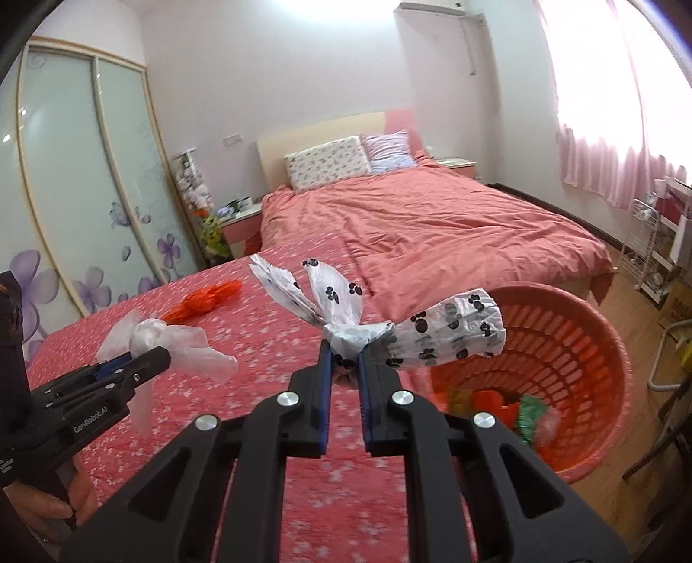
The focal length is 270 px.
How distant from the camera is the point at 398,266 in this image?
859mm

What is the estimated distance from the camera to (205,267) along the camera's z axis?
2484mm

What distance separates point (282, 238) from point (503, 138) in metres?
2.740

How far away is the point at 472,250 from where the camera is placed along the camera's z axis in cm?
83.9

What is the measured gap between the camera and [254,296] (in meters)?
0.424

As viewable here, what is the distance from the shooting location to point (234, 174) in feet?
7.164

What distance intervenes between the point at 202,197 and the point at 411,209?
1.809 m

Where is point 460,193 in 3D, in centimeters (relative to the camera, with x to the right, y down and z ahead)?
(68.8, -53.8, 141.5)

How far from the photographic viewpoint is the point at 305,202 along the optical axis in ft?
5.958

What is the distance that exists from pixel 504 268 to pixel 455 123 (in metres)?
2.420

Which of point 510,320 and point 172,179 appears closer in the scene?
point 510,320

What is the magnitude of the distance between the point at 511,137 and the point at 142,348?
129.52 inches

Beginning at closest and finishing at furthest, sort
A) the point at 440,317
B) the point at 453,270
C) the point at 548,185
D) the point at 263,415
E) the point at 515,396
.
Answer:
the point at 263,415 < the point at 440,317 < the point at 515,396 < the point at 453,270 < the point at 548,185

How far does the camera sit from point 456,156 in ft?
8.213

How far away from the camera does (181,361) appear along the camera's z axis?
0.551ft

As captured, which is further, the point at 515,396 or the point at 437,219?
the point at 437,219

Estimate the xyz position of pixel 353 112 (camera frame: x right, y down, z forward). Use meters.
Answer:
(0.083, -1.593, 2.116)

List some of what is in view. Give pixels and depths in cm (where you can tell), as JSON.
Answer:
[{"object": "white paw-print bag", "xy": [450, 331], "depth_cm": 11.7}, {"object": "orange laundry basket", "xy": [575, 346]}, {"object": "wire rack", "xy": [649, 247]}]
